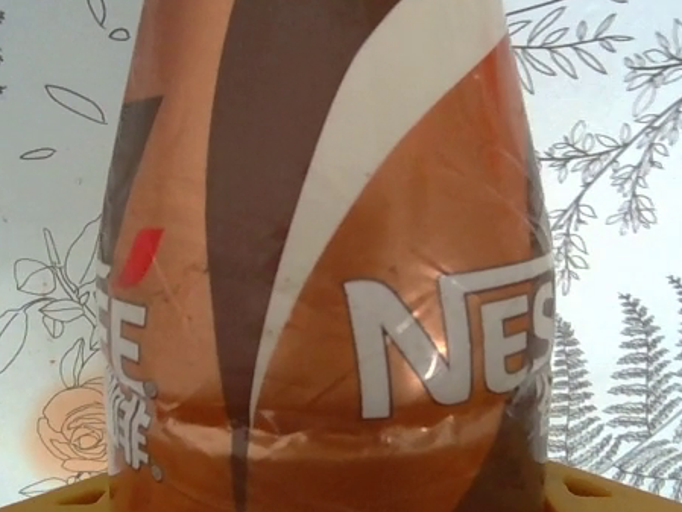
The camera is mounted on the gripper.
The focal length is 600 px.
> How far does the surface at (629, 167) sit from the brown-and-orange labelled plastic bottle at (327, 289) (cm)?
10.6 centimetres
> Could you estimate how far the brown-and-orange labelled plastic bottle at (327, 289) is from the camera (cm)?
6.0 centimetres
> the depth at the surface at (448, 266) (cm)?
6.3 centimetres
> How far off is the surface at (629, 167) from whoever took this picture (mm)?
138 millimetres
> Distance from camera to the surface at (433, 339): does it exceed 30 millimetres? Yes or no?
yes
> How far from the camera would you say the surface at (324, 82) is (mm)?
61 millimetres
